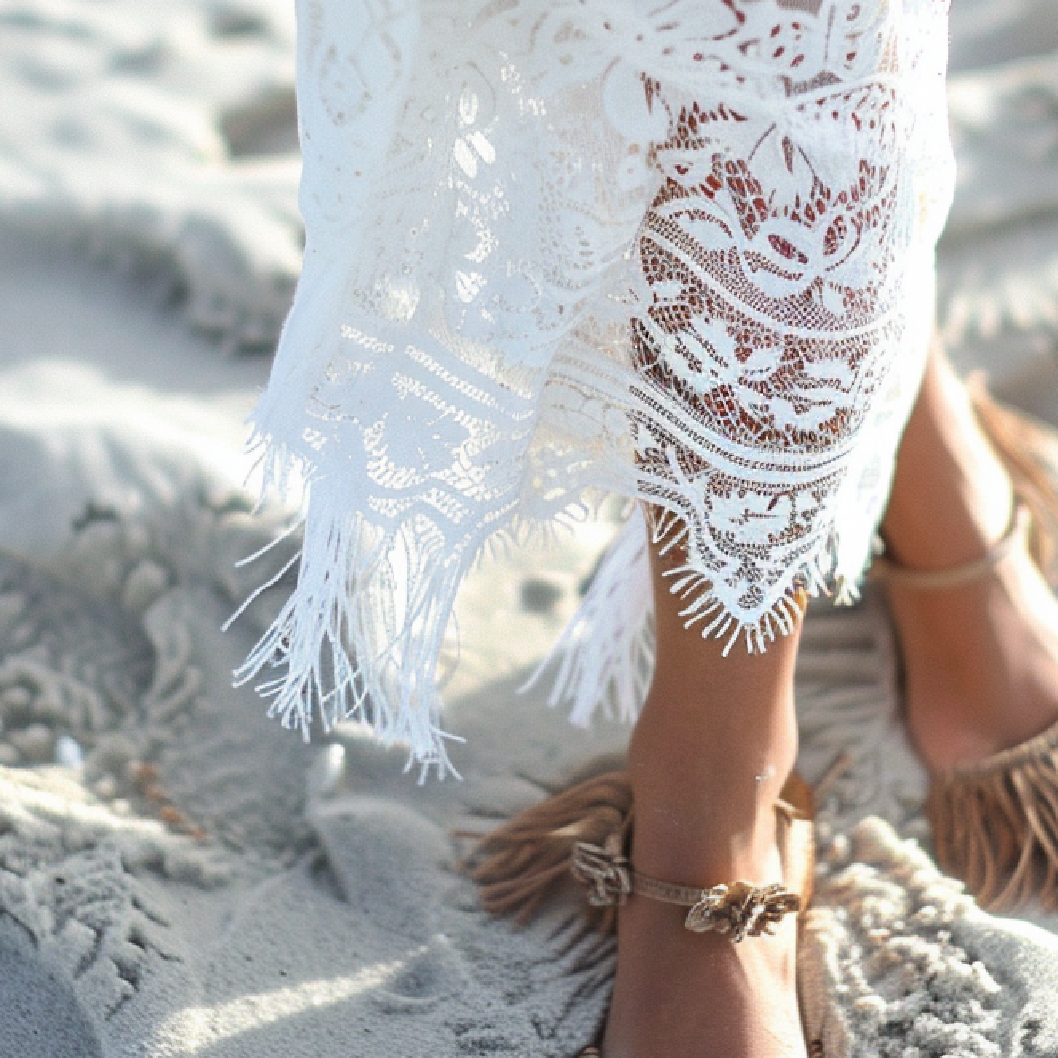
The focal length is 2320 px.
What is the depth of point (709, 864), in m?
0.832
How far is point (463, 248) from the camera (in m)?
0.725
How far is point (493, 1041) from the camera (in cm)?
84.6
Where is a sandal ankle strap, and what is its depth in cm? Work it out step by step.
Location: (698, 902)
Edges: (572, 867), (798, 910)
Size in the image = √((798 - 572)² + (910 - 867)²) = 230 px
Physical size ≈ 8.2 cm
Distance from the camera = focal length · physical size / size in the image = 2320 · 8.2 / 230 = 82.7 cm
